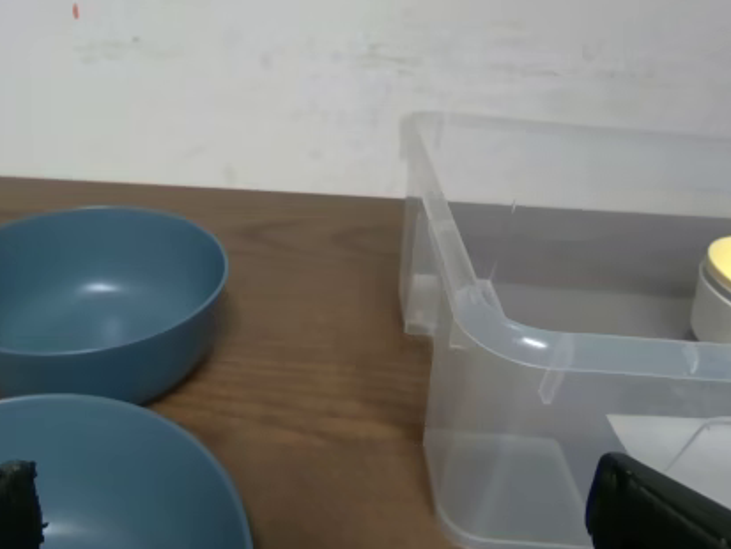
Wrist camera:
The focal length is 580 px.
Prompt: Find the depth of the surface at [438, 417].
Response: 10.9 in

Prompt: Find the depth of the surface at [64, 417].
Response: 9.6 in

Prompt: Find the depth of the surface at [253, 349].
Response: 14.8 in

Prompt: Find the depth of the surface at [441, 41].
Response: 21.3 in

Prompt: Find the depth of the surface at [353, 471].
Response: 11.8 in

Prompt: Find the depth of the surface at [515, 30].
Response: 21.3 in

